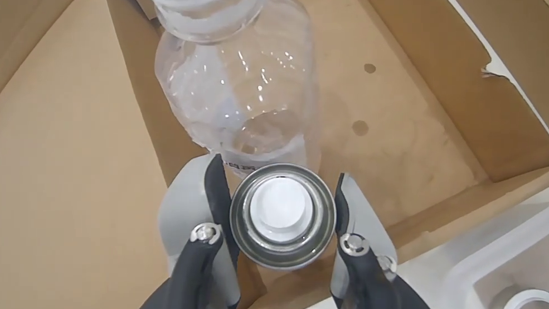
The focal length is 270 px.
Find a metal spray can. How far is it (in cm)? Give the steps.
Location: (283, 213)
Edge pixels: (230, 209), (335, 224)
Size in pixels = √((335 − 230)² + (224 − 209)²) = 106 px
Physical size ≈ 4.3 cm
Depth = focal length × physical size ÷ size in pixels = 270 × 4.3 ÷ 106 = 11.0 cm
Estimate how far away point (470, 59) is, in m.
0.173
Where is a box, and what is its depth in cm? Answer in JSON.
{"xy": [72, 141], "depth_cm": 20.6}
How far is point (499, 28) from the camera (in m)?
0.209
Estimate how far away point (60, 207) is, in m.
0.205
